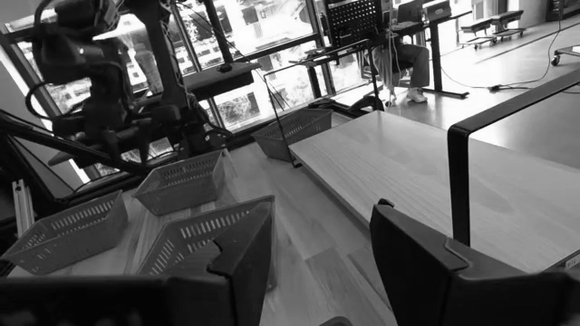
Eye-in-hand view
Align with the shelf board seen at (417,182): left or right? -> right
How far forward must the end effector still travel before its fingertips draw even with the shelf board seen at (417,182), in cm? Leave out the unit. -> 21.4
